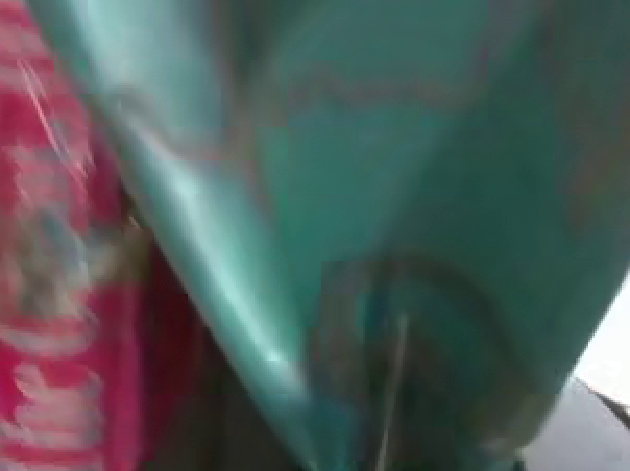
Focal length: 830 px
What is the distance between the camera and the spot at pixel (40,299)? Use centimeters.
8.3 cm

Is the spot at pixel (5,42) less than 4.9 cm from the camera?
no

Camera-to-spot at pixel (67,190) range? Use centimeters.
8.2 cm

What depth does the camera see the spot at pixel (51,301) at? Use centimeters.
8.3 cm

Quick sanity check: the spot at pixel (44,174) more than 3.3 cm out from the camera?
yes

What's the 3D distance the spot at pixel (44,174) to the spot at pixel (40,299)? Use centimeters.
1.3 cm

